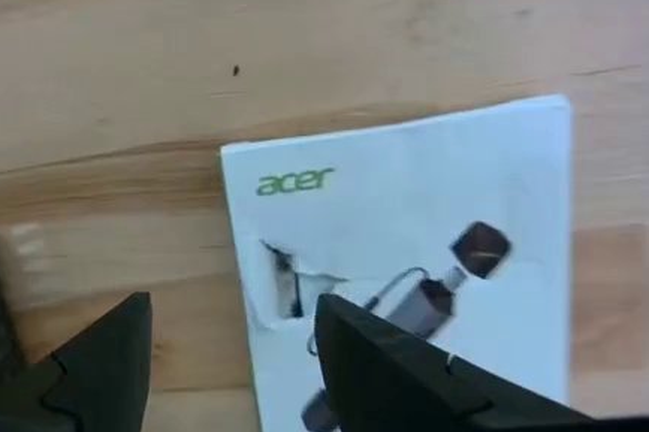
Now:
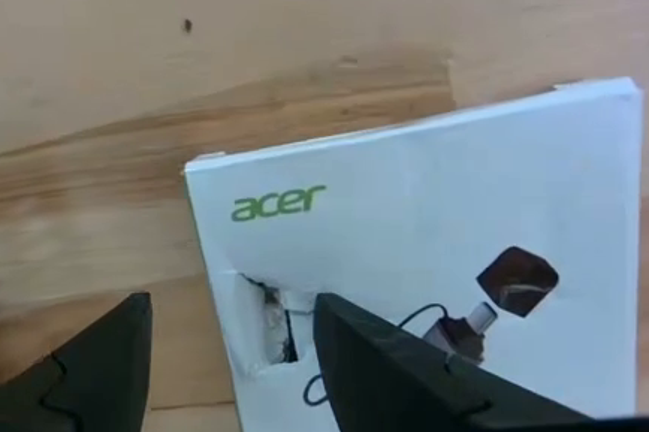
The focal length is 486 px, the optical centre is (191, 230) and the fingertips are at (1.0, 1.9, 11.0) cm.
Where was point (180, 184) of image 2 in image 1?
[214, 194]
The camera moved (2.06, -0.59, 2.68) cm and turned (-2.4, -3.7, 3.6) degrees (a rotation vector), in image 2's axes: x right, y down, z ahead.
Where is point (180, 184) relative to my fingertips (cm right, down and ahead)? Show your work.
In image 1: (214, 194)
Lens distortion: small
Without the rotation = (214, 194) rotated by (2.4, 3.7, -3.6) degrees = (243, 171)
Parallax in x = 243 - 180 = 63 px
Pixels from centre = 243 - 191 = 52 px
Depth = (focal length * move right - pixels from centre * move ahead) / parallax = (486 * 2.06 - 52 * 2.68) / 63 = (1001.16 - 139.36) / 63 = 861.8 / 63 = 13.7 cm
Right of the camera = (x - centre x) * depth / focal length = (180 - 191) * 13.7 / 486 = -0.3 cm
Down from the camera = (y - centre y) * depth / focal length = (184 - 230) * 13.7 / 486 = -1.3 cm
Offset = (right, down, depth) - fingertips = (-0.3, -1.3, 13.7) - (1.0, 1.9, 11.0) = (-1.3, -3.2, 2.7) cm
Is that point where the fingertips would close? no
